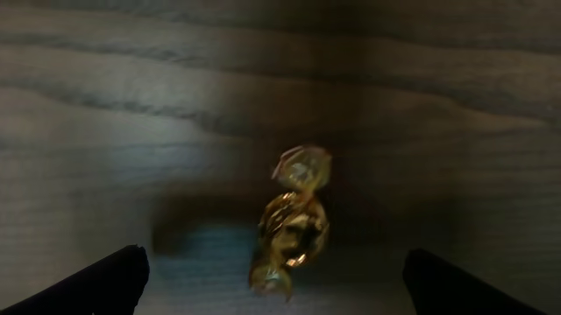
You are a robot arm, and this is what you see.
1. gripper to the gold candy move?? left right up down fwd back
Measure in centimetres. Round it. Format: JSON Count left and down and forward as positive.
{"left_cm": 0, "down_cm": -1, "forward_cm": 0}
